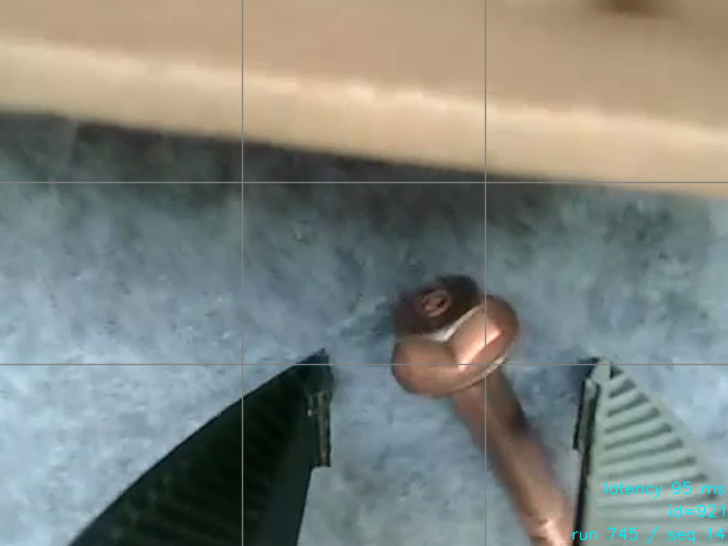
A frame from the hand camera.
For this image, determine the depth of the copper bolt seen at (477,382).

Maybe 11.0 cm.

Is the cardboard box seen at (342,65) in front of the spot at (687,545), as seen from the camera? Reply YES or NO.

YES.

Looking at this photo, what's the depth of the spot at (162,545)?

The spot at (162,545) sits about 8.6 cm away.

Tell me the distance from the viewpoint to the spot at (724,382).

12.8 cm, roughly.

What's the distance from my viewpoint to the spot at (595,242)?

Its depth is about 11.8 cm.

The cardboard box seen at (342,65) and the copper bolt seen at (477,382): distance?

Around 6.3 cm, point to point.

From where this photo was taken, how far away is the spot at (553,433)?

About 13.4 cm from the camera.

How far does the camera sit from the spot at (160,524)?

It's 8.9 cm away.

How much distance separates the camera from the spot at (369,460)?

It's roughly 14.0 cm from the lens.

